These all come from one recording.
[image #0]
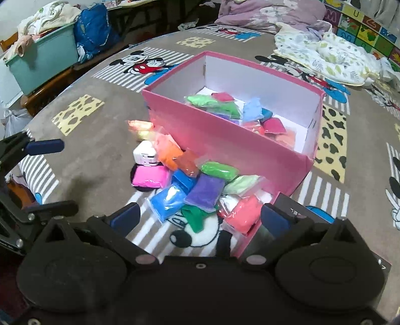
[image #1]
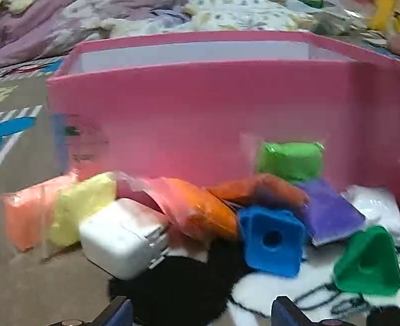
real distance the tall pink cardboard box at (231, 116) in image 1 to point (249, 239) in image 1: 3.3 in
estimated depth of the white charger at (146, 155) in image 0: 11.9 in
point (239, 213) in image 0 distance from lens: 9.7 in
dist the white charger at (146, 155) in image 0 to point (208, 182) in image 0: 4.4 in
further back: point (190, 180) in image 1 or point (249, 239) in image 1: point (190, 180) in image 1
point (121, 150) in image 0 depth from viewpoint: 13.5 in
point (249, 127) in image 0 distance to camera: 13.3 in
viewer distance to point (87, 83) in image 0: 20.8 in
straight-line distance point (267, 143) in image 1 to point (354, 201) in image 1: 3.3 in
